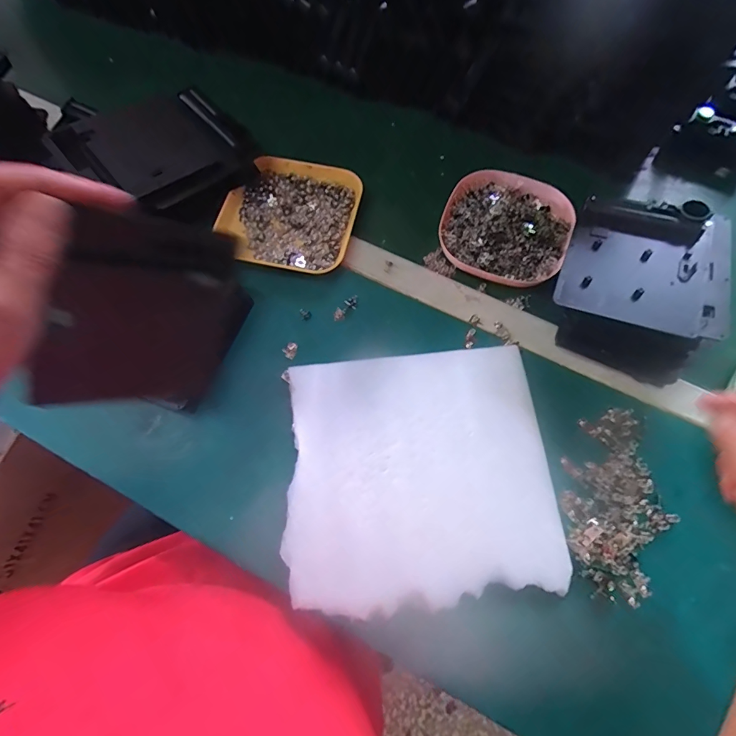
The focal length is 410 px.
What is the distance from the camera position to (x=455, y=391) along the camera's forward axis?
38.6cm

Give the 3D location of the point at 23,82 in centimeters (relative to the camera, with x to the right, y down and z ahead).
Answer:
(-38.6, -31.9, 46.2)

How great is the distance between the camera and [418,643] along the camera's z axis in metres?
0.331

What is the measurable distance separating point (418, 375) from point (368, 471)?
100 mm

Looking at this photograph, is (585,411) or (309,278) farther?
(309,278)

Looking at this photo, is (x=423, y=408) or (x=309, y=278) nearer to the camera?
(x=423, y=408)

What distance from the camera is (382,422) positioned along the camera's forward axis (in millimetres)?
380

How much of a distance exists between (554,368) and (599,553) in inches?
6.63

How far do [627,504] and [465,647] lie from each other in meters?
0.185

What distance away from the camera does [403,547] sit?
0.354 m

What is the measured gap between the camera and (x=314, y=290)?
0.437 metres

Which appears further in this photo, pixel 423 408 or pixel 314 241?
pixel 314 241

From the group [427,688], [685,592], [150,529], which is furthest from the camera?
[427,688]

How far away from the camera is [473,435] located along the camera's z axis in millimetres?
375

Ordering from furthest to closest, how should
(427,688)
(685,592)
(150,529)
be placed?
(427,688) > (150,529) > (685,592)

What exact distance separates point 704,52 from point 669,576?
457mm

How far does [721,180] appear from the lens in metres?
0.508

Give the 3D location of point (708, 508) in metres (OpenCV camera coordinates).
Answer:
(0.299, 0.123, 0.363)

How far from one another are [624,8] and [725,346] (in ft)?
1.162

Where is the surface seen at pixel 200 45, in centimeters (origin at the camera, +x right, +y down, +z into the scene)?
(-23.4, -45.0, 57.6)

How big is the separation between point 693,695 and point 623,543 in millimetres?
110

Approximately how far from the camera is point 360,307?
1.429ft

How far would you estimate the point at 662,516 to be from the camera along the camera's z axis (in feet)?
1.180
